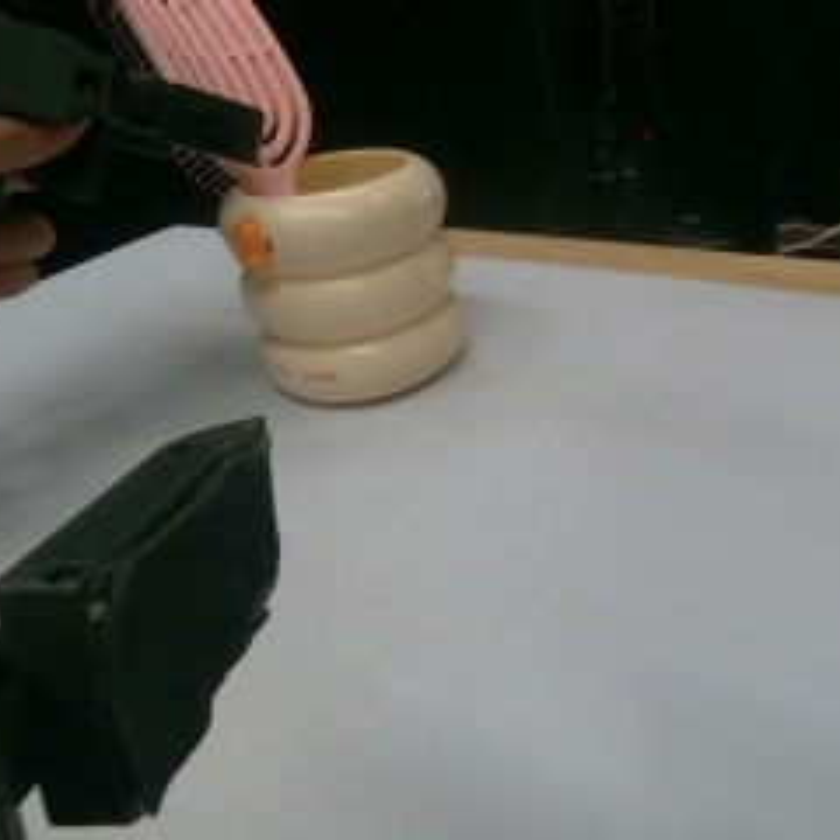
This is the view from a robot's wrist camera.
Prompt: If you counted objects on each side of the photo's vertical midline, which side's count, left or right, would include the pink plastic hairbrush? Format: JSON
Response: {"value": "left"}

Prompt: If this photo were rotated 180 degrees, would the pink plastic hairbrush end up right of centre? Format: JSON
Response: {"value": "yes"}

